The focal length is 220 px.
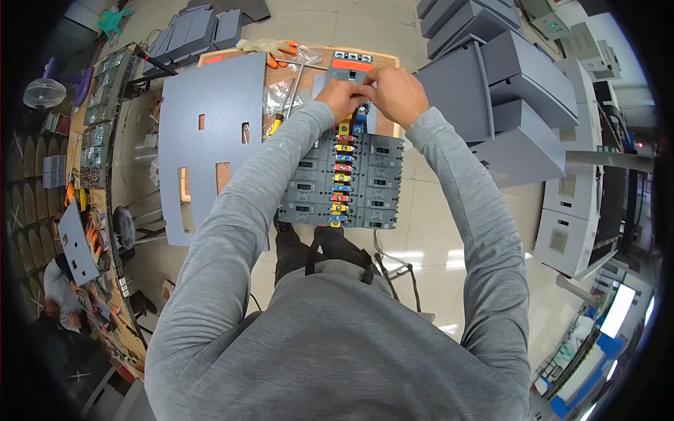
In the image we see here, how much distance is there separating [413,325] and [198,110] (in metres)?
0.77

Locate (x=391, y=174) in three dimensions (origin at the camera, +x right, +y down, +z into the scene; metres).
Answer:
(0.125, -0.070, 0.508)

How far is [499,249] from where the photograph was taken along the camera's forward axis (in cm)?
21.5

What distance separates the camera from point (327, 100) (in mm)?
350

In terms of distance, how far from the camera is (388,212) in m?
0.52

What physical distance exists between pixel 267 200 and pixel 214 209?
3.12 inches

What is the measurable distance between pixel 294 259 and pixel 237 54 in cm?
71.0

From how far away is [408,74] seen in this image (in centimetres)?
27.3

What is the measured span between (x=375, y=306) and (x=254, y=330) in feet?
0.62

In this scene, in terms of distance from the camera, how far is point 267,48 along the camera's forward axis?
52.2cm

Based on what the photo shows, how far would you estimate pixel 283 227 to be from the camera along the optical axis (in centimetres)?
120.2

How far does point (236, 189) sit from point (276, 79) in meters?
0.45

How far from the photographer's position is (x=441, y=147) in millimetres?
252

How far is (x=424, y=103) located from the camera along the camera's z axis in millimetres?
269

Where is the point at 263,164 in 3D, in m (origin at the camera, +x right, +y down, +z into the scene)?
(-0.110, -0.057, 0.299)

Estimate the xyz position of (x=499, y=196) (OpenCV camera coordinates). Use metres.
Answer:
(0.214, -0.010, 0.232)

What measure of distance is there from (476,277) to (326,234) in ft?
3.00

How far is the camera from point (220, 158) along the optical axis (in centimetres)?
56.6
